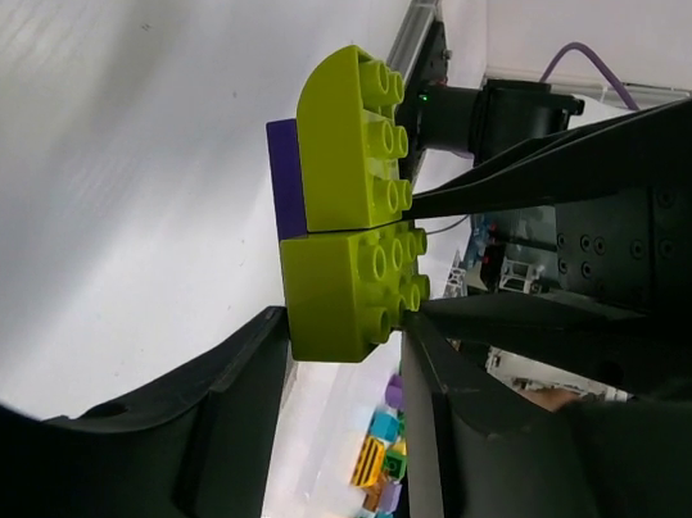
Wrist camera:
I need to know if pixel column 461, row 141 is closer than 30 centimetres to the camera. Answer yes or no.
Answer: No
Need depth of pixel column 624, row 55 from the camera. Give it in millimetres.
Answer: 691 millimetres from the camera.
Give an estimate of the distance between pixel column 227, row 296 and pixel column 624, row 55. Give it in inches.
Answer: The distance is about 26.8 inches.
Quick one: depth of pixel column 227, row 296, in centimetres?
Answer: About 28.6 centimetres from the camera.
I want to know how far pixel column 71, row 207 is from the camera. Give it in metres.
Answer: The camera is 0.182 metres from pixel column 71, row 207.
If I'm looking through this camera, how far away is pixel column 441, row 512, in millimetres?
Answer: It's about 68 millimetres away.
